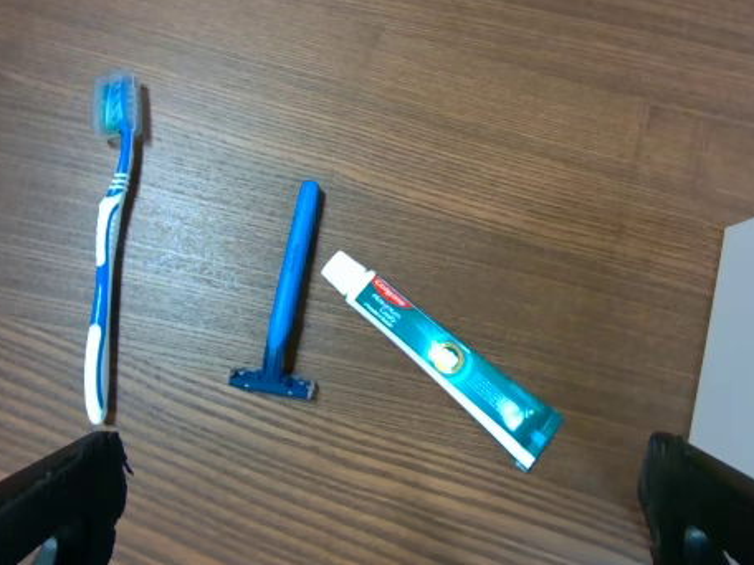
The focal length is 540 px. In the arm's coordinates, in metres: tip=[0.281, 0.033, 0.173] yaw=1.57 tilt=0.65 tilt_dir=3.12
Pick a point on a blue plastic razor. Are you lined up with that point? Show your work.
Blue plastic razor: pixel (270, 380)
Going straight down, the gripper lands at: (376, 403)
Error right in the image ≈ -0.052 m
Error up in the image ≈ 0.011 m
Image right, in the arm's axes = (cos(yaw), sin(yaw)) = (cos(1.57), sin(1.57)) = (0.001, 1.000)
Image up, in the arm's axes = (-sin(yaw), cos(yaw)) = (-1.000, 0.001)
Move = error right × image right + error up × image up = -0.052 × (0.001, 1.000) + 0.011 × (-1.000, 0.001) = (-0.011, -0.052) m
Goal = tip + move = (0.281, 0.033) + (-0.011, -0.052) = (0.270, -0.019) m
Distance to move = √((-0.011)² + (-0.052)²) = 0.053 m
Lined up (within 0.02 m)? 0.053 ≥ 0.02, so no
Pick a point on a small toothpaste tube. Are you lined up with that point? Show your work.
Small toothpaste tube: pixel (520, 418)
Going straight down, the gripper lands at: (376, 403)
Error right in the image ≈ 0.073 m
Error up in the image ≈ -0.007 m
Image right, in the arm's axes = (cos(yaw), sin(yaw)) = (cos(1.57), sin(1.57)) = (0.001, 1.000)
Image up, in the arm's axes = (-sin(yaw), cos(yaw)) = (-1.000, 0.001)
Move = error right × image right + error up × image up = 0.073 × (0.001, 1.000) + (-0.007) × (-1.000, 0.001) = (0.007, 0.073) m
Goal = tip + move = (0.281, 0.033) + (0.007, 0.073) = (0.288, 0.106) m
Distance to move = √(0.007² + 0.073²) = 0.073 m
Lined up (within 0.02 m)? 0.073 ≥ 0.02, so no
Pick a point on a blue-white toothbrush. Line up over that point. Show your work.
Blue-white toothbrush: pixel (114, 113)
Going straight down, the gripper lands at: (376, 403)
Error right in the image ≈ -0.144 m
Error up in the image ≈ 0.152 m
Image right, in the arm's axes = (cos(yaw), sin(yaw)) = (cos(1.57), sin(1.57)) = (0.001, 1.000)
Image up, in the arm's axes = (-sin(yaw), cos(yaw)) = (-1.000, 0.001)
Move = error right × image right + error up × image up = -0.144 × (0.001, 1.000) + 0.152 × (-1.000, 0.001) = (-0.152, -0.144) m
Goal = tip + move = (0.281, 0.033) + (-0.152, -0.144) = (0.129, -0.111) m
Distance to move = √((-0.152)² + (-0.144)²) = 0.209 m
Lined up before moving (within 0.02 m)? 0.209 ≥ 0.02, so no
